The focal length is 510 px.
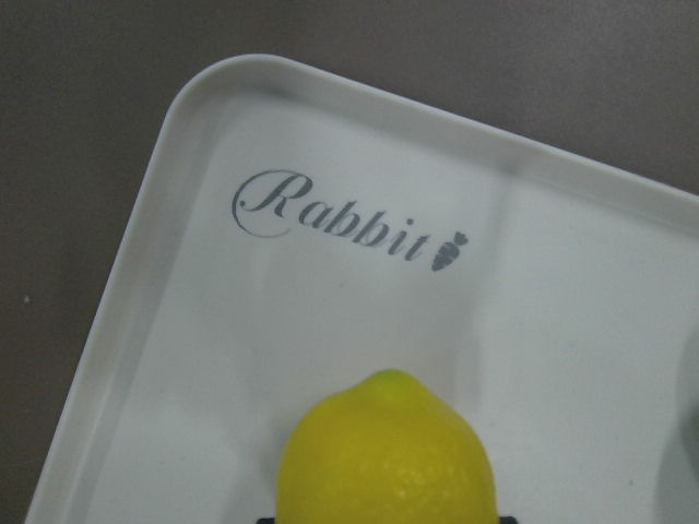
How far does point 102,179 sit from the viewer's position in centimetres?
19.4

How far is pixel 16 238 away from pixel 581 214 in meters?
0.213

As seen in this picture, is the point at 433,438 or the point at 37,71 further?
the point at 37,71

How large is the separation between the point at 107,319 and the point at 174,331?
2.3 cm

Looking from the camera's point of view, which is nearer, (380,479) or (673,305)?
(380,479)

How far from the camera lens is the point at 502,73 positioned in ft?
0.625

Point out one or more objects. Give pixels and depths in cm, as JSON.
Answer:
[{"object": "tray floor", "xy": [366, 317], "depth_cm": 18.7}]

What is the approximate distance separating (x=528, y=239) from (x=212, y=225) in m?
0.117

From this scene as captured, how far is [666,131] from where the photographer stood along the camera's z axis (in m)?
0.189

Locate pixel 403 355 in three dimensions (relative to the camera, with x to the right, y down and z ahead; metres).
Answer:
(0.020, 0.033, 0.186)

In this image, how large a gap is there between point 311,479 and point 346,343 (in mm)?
64

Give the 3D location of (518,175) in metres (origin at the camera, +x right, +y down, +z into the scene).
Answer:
(0.062, -0.033, 0.186)

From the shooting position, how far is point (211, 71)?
180 mm

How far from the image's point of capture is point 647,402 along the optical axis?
0.184 m

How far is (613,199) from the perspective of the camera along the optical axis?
18.4 centimetres

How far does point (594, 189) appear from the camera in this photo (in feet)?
0.600

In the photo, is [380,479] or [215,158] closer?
[380,479]

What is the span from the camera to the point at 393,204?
0.618 feet
